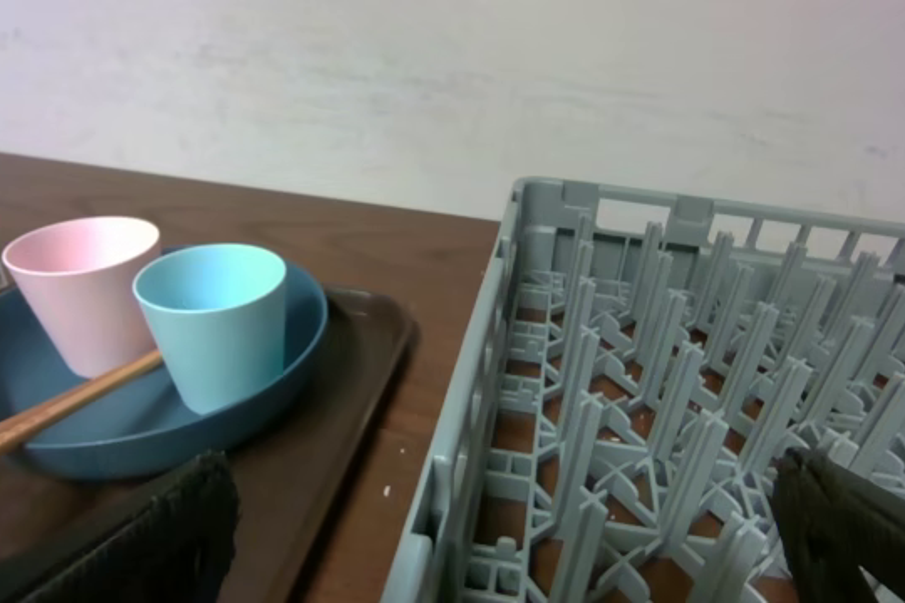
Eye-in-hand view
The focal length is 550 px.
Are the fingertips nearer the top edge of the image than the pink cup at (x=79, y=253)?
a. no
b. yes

a.

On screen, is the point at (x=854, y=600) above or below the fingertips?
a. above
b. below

b.

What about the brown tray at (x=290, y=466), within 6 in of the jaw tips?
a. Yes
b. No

b.

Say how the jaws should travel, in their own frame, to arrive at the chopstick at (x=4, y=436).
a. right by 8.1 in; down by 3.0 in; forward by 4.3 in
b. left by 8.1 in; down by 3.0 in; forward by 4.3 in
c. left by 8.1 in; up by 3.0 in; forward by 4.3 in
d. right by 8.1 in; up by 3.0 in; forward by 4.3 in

b.

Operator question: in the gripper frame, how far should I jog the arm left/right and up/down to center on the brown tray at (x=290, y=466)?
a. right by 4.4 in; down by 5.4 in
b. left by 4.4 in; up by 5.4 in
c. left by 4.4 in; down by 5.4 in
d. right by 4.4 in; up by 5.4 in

c.

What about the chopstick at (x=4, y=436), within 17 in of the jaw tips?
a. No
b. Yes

b.

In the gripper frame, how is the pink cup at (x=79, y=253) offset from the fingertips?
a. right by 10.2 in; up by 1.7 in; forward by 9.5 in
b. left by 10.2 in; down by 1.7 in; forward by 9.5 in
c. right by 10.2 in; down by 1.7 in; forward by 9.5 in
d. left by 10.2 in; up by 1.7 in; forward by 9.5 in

b.

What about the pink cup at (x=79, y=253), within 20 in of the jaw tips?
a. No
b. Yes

b.

